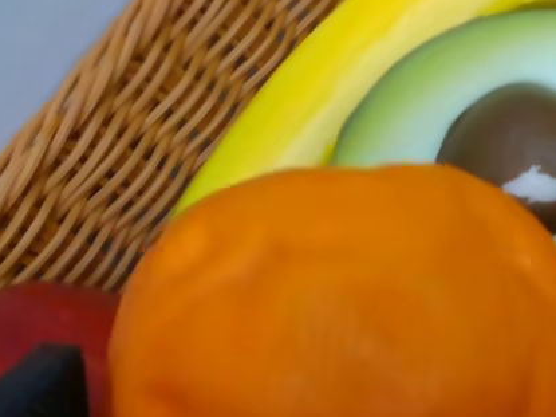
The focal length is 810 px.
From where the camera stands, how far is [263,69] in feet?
0.76

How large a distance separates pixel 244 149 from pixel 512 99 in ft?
0.22

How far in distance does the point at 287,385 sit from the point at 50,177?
13.4cm

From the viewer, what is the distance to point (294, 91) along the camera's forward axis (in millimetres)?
203

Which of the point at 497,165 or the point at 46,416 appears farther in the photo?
the point at 497,165

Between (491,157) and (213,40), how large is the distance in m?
0.09

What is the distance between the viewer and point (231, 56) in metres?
0.23

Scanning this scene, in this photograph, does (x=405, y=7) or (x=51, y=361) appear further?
(x=405, y=7)

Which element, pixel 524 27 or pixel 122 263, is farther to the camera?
pixel 122 263

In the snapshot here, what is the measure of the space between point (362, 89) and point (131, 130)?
6.2 centimetres

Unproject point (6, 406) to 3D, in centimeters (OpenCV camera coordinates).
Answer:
(-3.2, 2.4, 10.1)

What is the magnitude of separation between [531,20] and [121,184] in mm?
112

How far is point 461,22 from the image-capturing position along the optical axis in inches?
7.66

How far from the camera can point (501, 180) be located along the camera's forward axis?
17.0cm

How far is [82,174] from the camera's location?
8.22 inches

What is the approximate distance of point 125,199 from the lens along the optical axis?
0.22m

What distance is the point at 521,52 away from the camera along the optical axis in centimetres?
18.0

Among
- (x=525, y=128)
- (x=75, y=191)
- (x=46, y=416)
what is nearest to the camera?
(x=46, y=416)

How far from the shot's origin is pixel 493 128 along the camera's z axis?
0.17 metres

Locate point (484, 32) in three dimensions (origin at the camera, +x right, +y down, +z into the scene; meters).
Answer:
(0.048, -0.041, 0.186)

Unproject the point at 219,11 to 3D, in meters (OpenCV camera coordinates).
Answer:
(-0.016, -0.054, 0.220)

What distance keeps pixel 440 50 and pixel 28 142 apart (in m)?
0.10

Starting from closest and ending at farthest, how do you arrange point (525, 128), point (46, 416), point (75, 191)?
1. point (46, 416)
2. point (525, 128)
3. point (75, 191)
